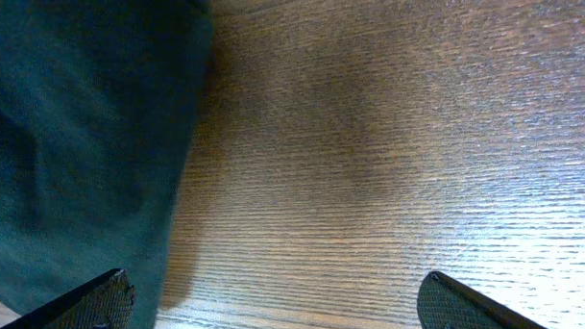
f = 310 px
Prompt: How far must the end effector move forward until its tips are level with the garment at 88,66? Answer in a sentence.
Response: The gripper's remaining advance to be level with the garment at 88,66 is 3.1in.

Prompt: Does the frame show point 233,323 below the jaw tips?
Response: Yes.

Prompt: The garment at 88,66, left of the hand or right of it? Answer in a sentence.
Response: For alignment with the garment at 88,66, the direction of travel is left.

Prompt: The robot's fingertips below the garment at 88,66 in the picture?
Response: Yes.

